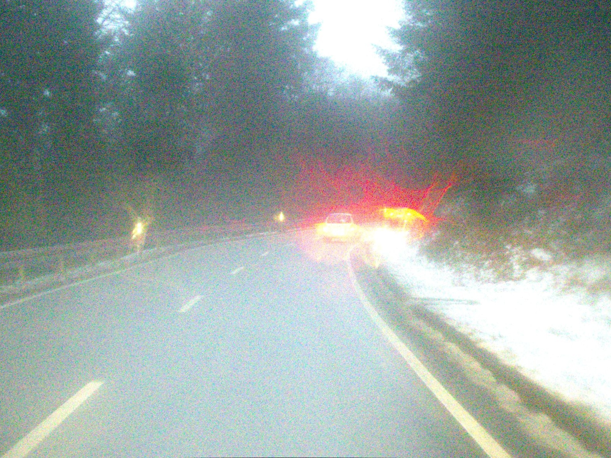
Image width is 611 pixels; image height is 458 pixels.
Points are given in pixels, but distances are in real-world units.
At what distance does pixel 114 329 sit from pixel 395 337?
12.1ft

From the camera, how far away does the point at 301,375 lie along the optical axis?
12.7m

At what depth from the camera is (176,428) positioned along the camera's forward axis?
932cm

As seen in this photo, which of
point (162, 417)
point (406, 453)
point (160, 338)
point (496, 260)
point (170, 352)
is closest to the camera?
point (406, 453)

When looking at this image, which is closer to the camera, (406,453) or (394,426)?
(406,453)

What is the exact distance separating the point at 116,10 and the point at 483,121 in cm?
1831

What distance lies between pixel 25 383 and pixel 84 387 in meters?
0.66

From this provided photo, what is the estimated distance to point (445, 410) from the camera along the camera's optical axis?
10569 mm

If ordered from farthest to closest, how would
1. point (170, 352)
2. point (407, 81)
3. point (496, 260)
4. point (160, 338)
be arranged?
point (407, 81), point (496, 260), point (160, 338), point (170, 352)

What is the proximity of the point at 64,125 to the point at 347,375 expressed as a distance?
142ft

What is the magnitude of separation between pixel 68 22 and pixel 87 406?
50876mm

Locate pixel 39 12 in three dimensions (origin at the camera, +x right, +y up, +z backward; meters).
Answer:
(-12.04, 9.74, -58.88)

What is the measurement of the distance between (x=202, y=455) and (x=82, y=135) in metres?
51.4

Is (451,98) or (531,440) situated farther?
(451,98)

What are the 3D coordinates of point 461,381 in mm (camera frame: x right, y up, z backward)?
(1434, -1394, -12087)

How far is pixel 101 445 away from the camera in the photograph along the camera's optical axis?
8470 mm

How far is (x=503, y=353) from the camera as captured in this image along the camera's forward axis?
44.9ft

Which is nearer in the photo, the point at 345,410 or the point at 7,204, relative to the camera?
the point at 345,410

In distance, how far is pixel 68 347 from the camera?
47.6ft

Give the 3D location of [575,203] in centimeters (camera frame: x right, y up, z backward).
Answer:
(535, 50, -2603)

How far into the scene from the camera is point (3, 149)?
45525mm

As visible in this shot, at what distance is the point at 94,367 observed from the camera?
1298cm

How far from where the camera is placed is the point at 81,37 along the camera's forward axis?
59118 millimetres
